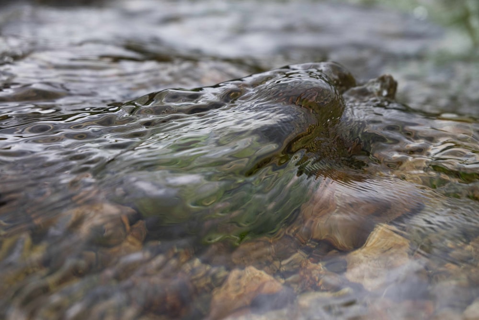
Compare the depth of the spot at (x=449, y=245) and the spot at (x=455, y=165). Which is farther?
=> the spot at (x=455, y=165)
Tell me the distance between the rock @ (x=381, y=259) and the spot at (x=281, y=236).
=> 88 mm
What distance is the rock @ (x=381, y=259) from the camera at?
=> 480 mm
